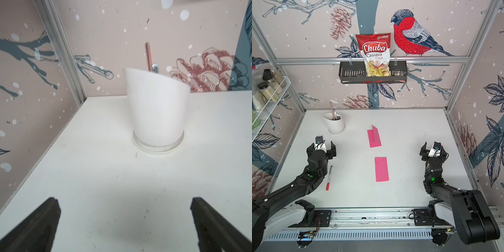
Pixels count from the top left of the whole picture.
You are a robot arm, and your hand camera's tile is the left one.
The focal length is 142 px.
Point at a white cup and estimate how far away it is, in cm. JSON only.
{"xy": [158, 109], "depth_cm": 22.5}
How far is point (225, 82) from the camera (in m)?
0.465
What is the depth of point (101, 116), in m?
0.454
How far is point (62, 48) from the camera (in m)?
0.486
